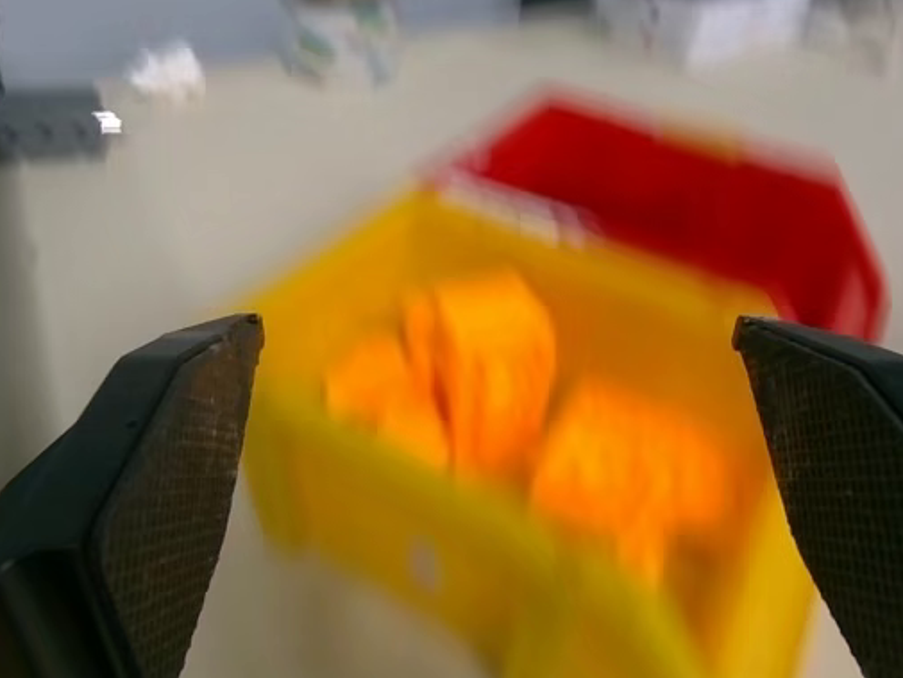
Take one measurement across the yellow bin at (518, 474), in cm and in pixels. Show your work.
Physical size ≈ 12.6 cm
Opposite edges: (470, 642), (585, 242)
Apparent size = √((585 − 470)² + (642 − 242)²) = 416 px
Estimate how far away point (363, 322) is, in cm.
24.8
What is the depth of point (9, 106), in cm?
41.1
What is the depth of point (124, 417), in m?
0.07
